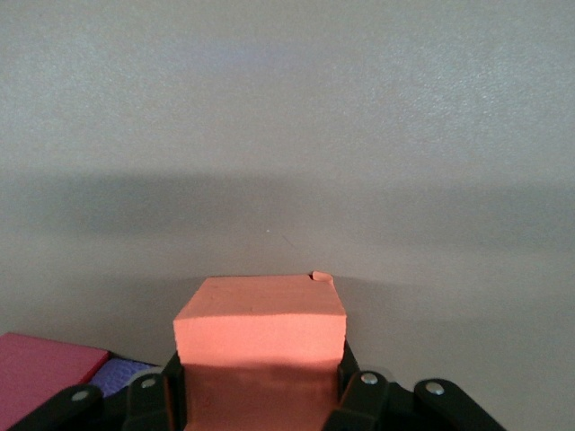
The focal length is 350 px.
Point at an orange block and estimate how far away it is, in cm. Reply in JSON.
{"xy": [260, 340], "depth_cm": 12.0}
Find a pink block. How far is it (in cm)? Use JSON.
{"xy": [39, 367], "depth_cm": 16.9}
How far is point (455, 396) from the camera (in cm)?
10.1
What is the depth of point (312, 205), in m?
0.169
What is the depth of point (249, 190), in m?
0.169
